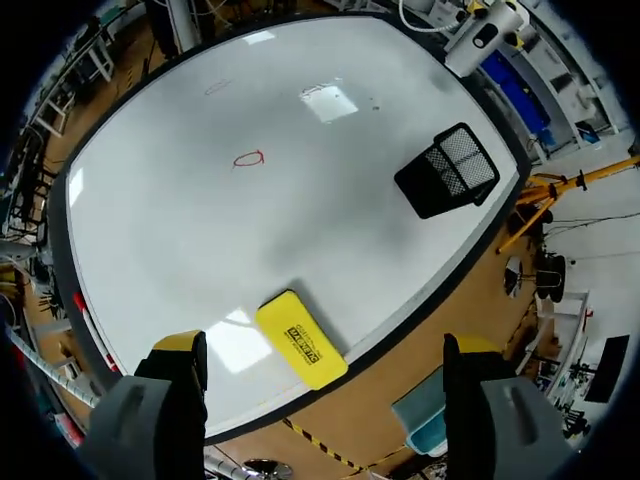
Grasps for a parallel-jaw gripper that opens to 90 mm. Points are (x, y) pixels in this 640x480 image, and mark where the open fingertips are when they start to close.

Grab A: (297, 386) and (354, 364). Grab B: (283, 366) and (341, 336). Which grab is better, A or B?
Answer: B

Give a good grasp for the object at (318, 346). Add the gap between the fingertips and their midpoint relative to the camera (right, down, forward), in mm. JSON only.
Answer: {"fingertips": [[275, 354], [329, 321]], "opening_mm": 71, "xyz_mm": [-25, 102, 211]}

